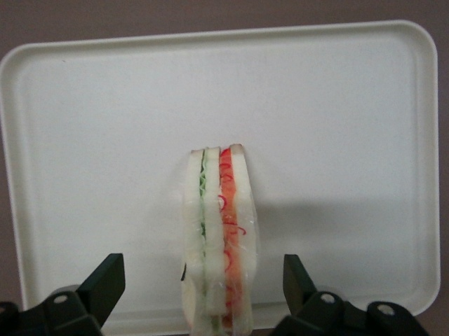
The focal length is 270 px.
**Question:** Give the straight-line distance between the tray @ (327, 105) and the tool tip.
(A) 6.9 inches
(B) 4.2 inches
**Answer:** A

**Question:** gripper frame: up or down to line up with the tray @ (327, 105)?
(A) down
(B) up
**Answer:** B

